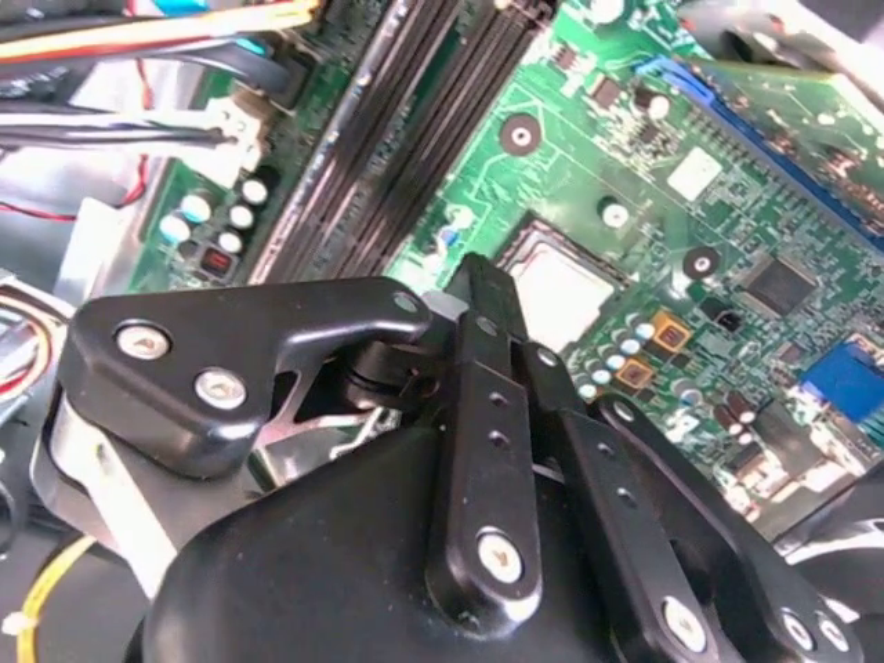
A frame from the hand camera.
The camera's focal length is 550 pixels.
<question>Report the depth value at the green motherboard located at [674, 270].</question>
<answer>Seen from the camera, the green motherboard located at [674, 270] lies at a depth of 7.1 in.</answer>
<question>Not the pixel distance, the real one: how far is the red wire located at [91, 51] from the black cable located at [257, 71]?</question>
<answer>distance from the red wire located at [91, 51] to the black cable located at [257, 71] is roughly 1.2 in</answer>
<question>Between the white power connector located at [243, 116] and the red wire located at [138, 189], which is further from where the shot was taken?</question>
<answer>Depth comparison of the red wire located at [138, 189] and the white power connector located at [243, 116]: the farther is the red wire.</answer>
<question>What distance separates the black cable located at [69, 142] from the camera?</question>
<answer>The camera's distance to the black cable located at [69, 142] comes out to 4.2 in.</answer>
